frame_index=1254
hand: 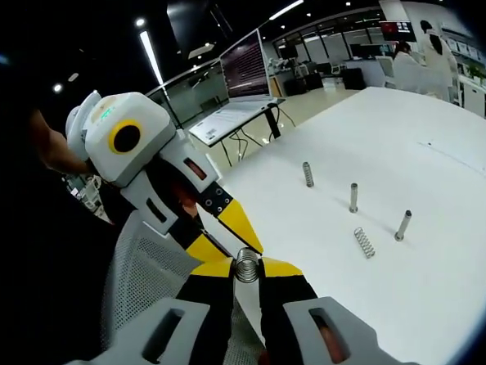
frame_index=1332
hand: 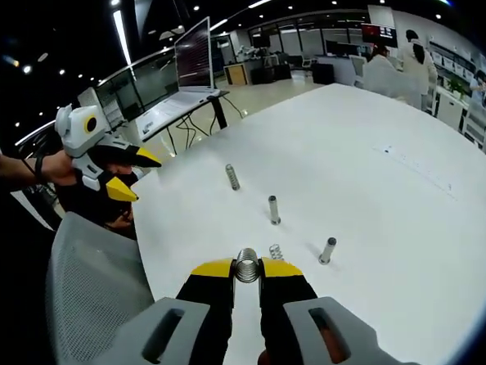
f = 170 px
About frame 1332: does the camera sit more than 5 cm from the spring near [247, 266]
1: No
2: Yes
2
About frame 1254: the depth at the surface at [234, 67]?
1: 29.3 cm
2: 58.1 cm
2
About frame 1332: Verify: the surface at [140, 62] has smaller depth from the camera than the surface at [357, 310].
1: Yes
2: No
2
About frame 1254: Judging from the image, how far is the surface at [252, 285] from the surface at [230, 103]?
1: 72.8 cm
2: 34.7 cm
1
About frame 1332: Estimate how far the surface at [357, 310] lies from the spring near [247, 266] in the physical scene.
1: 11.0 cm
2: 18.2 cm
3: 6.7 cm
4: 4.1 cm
2
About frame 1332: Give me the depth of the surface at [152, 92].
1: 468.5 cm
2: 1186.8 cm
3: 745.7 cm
1
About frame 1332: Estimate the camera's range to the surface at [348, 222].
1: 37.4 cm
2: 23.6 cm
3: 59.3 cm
2
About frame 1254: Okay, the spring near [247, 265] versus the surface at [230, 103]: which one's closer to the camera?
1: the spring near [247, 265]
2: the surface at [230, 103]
1
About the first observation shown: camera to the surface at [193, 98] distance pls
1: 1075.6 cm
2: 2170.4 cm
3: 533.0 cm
3
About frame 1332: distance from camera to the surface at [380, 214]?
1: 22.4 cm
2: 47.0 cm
1
